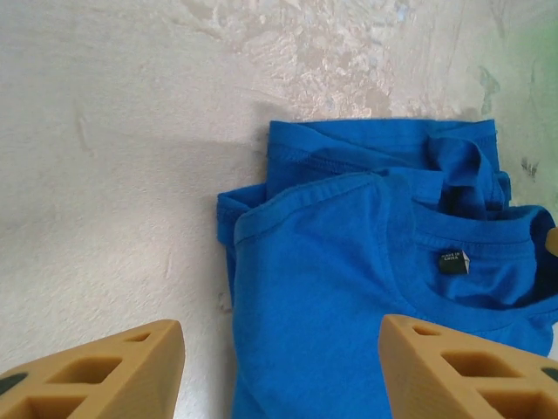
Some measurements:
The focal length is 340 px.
From the camera's viewpoint, is pixel <234, 85> closer in than pixel <426, 258>? Answer yes or no.
Answer: Yes
What's the camera's distance to pixel <169, 159>?
Answer: The depth is 0.149 m.
Find which of pixel <137, 155> and pixel <239, 166> lies farther from the camera.
Answer: Pixel <239, 166>, it's more distant.
Which one is more in the foreground, pixel <35, 208> or pixel <507, 375>?
Answer: Pixel <507, 375> is the nearer one.
If you stretched a string from pixel <239, 166> straight to pixel <169, 159>, how long would it be?
Answer: approx 0.033 m
